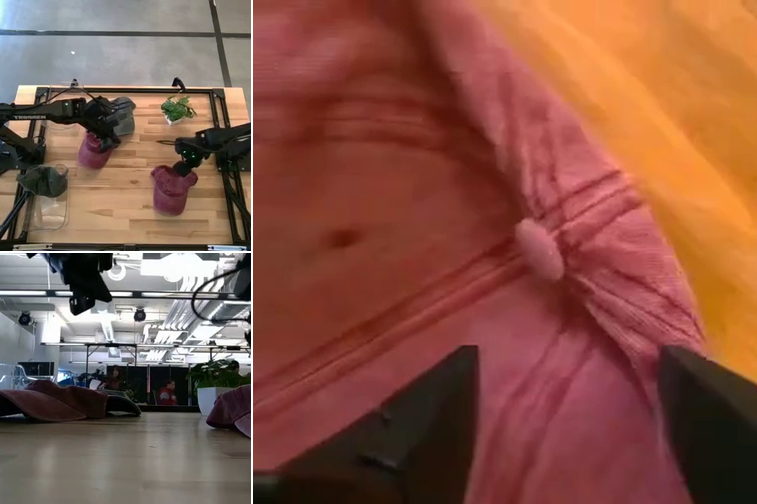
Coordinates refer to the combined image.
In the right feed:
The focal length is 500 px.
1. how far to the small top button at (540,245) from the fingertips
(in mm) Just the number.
38
